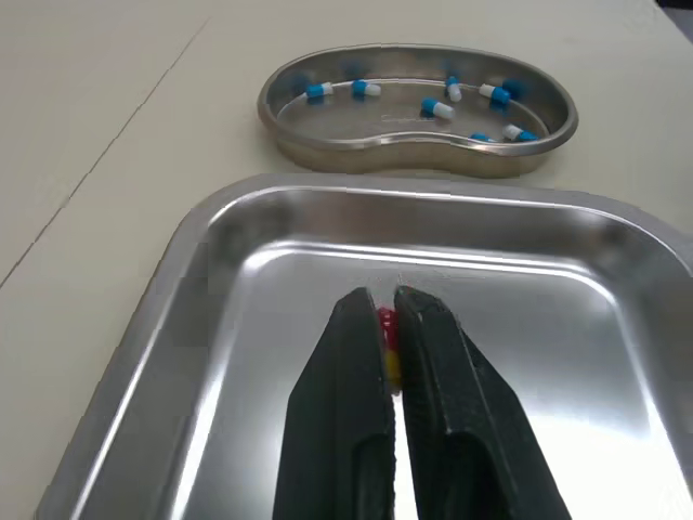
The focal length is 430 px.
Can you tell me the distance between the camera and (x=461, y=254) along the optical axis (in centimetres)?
19.6

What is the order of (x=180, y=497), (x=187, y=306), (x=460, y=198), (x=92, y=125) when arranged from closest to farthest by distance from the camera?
(x=180, y=497) → (x=187, y=306) → (x=460, y=198) → (x=92, y=125)

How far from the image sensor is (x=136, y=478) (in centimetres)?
12.7

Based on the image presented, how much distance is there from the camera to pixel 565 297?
0.184 m

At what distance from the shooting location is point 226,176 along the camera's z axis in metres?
0.236

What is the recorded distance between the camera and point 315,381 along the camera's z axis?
0.224ft

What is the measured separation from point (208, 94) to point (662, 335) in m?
0.289

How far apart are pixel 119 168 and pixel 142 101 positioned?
0.073 m

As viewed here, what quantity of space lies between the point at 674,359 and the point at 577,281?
0.155 ft

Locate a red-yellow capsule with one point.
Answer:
(388,341)

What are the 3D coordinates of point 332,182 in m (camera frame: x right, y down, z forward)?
(-0.007, -0.035, 0.191)

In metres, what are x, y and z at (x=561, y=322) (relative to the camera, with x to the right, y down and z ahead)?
(0.088, 0.026, 0.176)

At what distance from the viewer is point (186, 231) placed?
0.174 meters

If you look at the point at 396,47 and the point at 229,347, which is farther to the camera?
the point at 396,47

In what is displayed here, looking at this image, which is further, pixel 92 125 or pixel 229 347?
pixel 92 125

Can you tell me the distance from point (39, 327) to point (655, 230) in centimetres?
25.9

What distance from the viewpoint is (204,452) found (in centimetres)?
14.4

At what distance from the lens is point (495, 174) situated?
0.744ft
